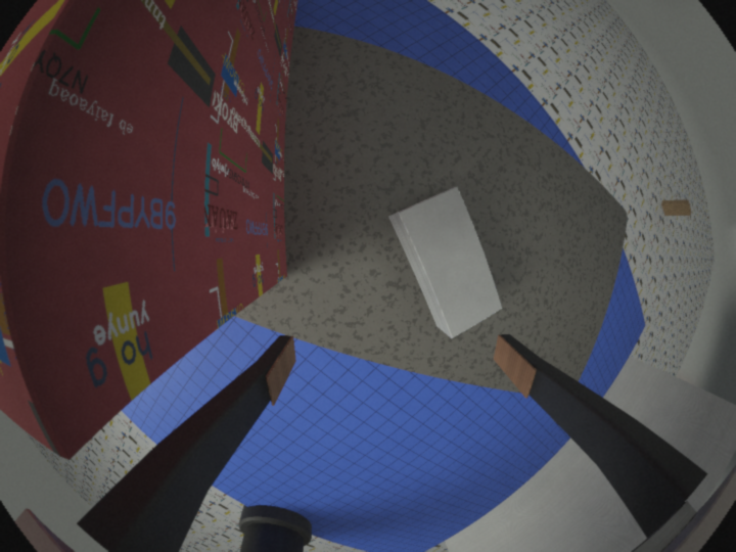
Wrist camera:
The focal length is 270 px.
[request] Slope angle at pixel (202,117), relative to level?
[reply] 90 deg.
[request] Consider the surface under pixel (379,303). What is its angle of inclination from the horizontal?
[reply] 0 deg.
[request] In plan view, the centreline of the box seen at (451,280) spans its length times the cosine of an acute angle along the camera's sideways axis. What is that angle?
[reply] 64 deg.
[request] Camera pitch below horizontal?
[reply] 80 deg.
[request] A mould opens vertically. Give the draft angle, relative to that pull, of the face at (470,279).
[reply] 90 deg.
